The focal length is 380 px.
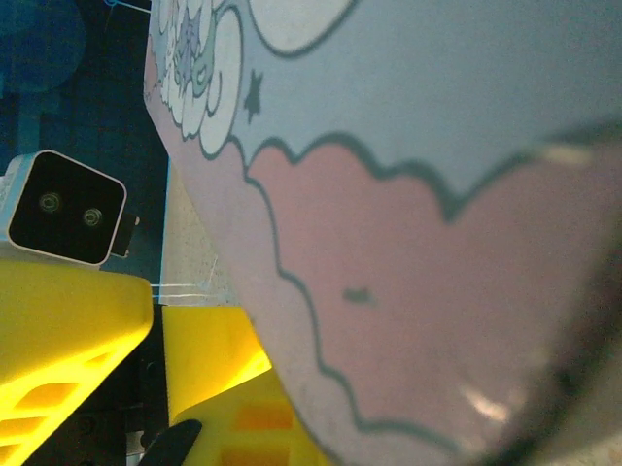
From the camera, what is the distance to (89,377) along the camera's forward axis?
8.7 cm

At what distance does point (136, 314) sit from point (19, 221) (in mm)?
101

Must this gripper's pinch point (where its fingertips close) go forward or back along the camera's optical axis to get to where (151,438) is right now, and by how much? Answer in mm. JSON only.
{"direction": "forward", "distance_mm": 58}

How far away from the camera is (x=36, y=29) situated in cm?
52.4

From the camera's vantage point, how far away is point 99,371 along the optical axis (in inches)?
3.48

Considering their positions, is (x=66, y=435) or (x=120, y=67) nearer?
(x=66, y=435)

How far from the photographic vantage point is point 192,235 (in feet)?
1.307

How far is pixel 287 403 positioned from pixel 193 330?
0.095 meters

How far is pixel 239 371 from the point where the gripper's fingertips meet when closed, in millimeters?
53

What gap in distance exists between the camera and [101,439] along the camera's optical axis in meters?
0.142

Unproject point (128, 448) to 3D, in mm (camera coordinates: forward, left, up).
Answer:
(154, 75, -86)

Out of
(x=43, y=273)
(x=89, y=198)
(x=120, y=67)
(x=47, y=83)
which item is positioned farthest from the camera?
(x=120, y=67)

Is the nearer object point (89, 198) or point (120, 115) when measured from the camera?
point (89, 198)

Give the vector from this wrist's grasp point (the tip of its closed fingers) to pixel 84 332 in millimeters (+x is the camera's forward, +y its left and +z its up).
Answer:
(-9, 52, 13)

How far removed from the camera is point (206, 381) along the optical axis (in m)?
0.143

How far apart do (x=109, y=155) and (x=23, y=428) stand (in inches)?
22.87

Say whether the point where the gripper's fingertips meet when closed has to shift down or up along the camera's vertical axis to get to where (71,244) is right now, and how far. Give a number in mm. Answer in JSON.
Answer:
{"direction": "up", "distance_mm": 31}

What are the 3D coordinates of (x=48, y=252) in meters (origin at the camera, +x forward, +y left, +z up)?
(0.158, 0.111, -0.007)

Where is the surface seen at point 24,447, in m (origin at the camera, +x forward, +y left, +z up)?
(0.091, 0.069, -0.051)

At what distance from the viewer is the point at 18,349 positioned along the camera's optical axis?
7.8 cm

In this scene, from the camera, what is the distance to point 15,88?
1.706 ft

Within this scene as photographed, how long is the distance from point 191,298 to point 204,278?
0.056 meters

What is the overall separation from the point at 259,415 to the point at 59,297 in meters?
0.054

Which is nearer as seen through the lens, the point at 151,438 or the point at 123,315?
the point at 123,315

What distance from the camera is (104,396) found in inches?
5.95

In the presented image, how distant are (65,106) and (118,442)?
0.563 m

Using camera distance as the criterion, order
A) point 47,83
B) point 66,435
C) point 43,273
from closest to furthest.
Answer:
1. point 43,273
2. point 66,435
3. point 47,83
